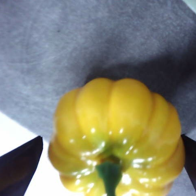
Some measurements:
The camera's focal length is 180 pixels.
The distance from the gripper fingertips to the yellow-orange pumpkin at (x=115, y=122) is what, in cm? 4.0 cm, roughly.
